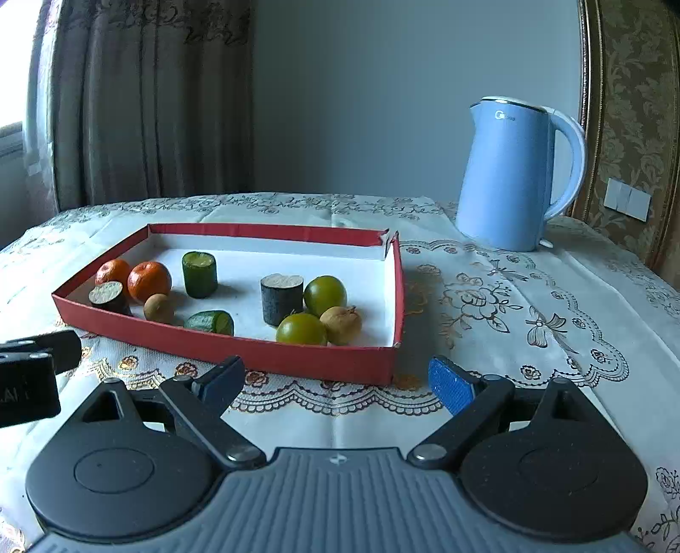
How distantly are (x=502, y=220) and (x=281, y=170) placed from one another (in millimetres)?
997

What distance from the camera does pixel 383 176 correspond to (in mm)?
1111

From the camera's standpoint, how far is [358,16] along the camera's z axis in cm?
86.4

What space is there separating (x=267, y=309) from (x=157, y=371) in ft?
0.323

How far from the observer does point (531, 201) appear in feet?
1.289

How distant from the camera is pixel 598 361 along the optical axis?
212 millimetres

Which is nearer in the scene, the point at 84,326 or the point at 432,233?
the point at 84,326

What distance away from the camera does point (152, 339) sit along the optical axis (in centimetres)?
20.1

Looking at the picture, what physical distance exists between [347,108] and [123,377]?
111.9 cm

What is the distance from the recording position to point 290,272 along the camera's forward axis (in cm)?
32.3

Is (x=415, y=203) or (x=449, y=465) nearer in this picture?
(x=449, y=465)

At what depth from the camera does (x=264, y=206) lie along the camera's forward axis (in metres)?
0.525

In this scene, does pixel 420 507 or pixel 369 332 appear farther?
pixel 369 332

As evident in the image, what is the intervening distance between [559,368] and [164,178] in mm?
1061

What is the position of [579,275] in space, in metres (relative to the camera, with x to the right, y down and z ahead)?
(0.350, -0.011, 0.363)

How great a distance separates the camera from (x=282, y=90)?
42.25 inches

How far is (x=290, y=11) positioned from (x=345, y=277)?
1.238 meters

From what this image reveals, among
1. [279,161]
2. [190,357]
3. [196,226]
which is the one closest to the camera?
[190,357]

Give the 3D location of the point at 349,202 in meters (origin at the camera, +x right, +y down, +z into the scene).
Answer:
(0.023, -0.148, 0.578)

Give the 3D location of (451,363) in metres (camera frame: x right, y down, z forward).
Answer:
(0.044, 0.031, 0.113)

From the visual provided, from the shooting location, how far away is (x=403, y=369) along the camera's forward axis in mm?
216

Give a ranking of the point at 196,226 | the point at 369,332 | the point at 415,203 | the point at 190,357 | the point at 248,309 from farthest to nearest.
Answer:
the point at 415,203 → the point at 196,226 → the point at 248,309 → the point at 369,332 → the point at 190,357

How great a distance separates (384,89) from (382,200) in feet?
2.097
